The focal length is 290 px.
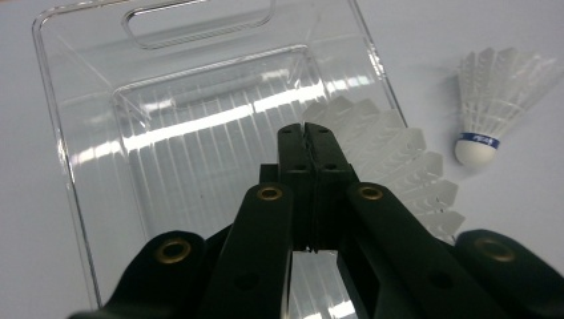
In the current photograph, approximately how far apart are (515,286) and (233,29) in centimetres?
23.1

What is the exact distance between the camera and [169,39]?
220mm

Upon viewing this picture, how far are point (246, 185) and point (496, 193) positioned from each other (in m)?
0.194

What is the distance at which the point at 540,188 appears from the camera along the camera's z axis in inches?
9.05

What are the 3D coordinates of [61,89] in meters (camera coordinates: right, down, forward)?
(-0.157, -0.050, 0.203)

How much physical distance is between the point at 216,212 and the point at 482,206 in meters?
0.200

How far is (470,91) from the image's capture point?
21.1 cm

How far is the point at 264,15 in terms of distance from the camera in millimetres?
235

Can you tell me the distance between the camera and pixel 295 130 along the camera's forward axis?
0.423 ft

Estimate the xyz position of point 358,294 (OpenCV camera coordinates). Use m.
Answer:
(0.019, 0.034, 0.072)

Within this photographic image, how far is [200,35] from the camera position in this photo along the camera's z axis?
223 millimetres

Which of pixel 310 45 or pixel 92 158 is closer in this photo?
pixel 92 158

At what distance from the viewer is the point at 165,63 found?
216mm

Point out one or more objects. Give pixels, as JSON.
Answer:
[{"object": "blue band", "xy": [479, 140]}]

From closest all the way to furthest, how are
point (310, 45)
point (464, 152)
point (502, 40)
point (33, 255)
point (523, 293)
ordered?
1. point (523, 293)
2. point (33, 255)
3. point (464, 152)
4. point (310, 45)
5. point (502, 40)

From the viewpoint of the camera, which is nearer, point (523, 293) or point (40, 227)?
point (523, 293)

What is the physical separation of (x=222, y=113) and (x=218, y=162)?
0.037 m

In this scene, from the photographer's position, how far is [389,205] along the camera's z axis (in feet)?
0.242
